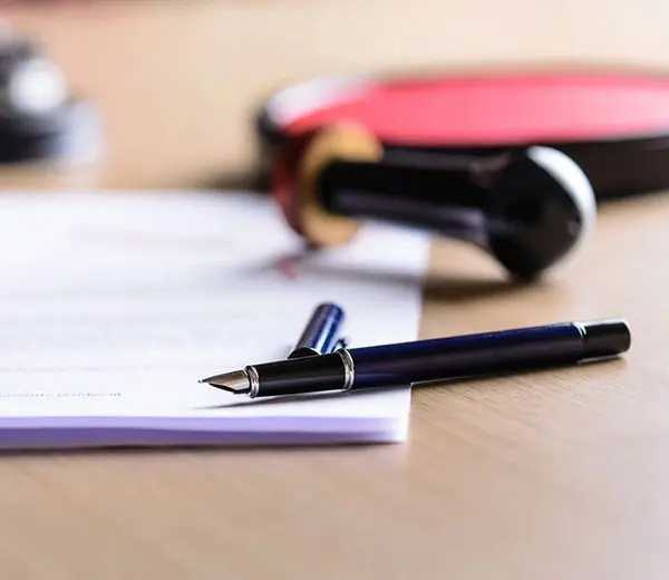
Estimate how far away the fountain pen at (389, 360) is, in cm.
52.0
